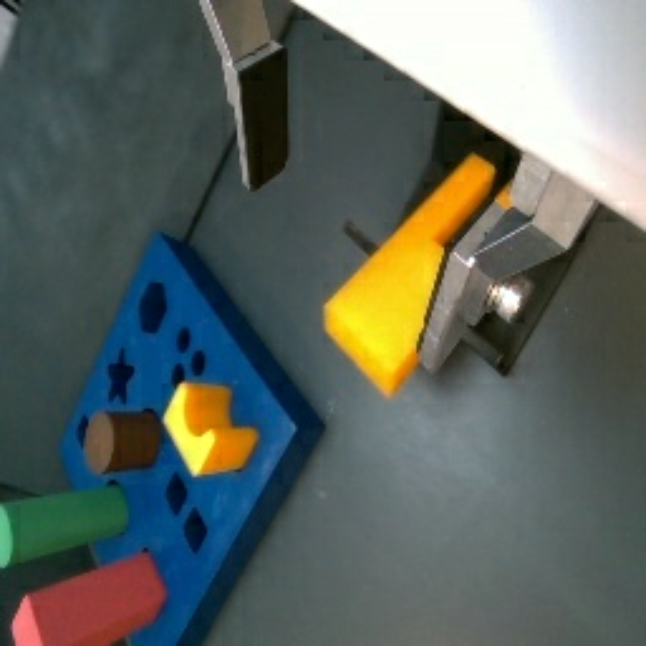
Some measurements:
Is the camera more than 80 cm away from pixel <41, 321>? Nope
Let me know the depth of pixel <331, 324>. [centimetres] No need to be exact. 24 cm
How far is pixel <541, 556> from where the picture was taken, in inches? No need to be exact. 10 in
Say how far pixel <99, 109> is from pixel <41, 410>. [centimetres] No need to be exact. 27 cm
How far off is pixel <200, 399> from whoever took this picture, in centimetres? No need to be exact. 31 cm
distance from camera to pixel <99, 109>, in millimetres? 398 mm
